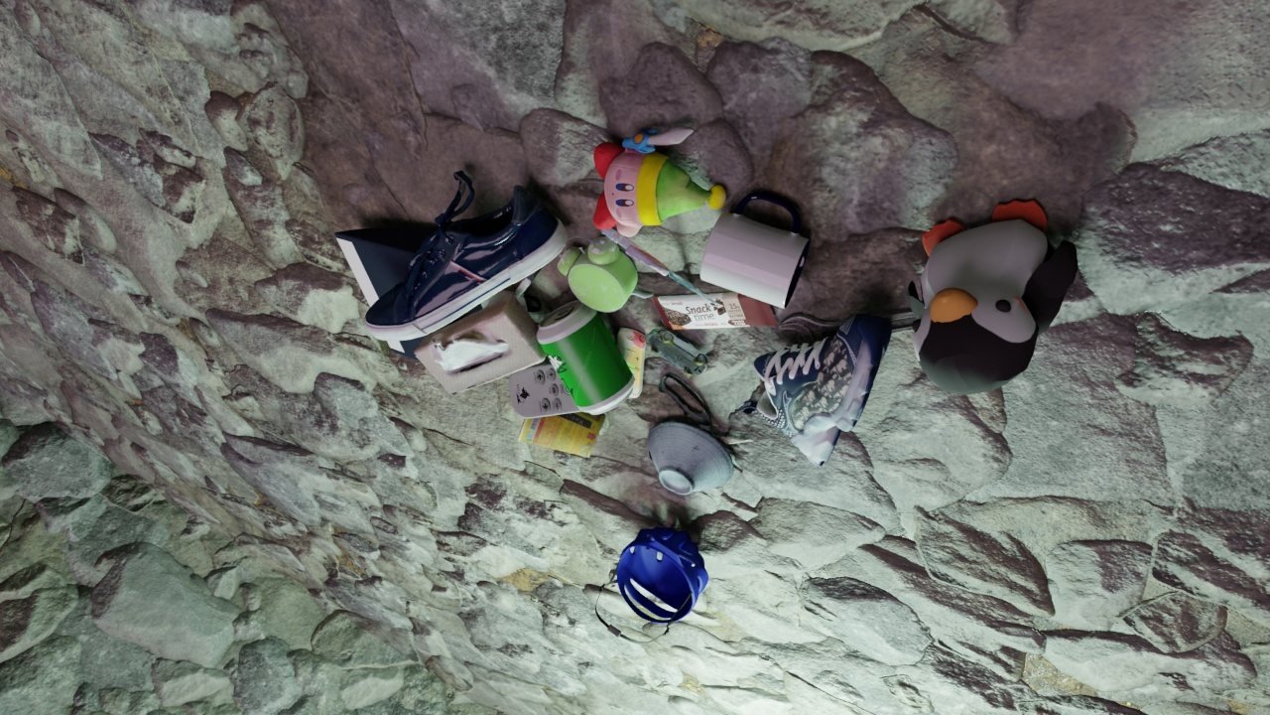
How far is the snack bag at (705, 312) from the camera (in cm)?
112.0
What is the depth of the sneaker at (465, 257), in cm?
112.9
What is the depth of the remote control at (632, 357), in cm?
126.0
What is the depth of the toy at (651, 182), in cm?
98.4
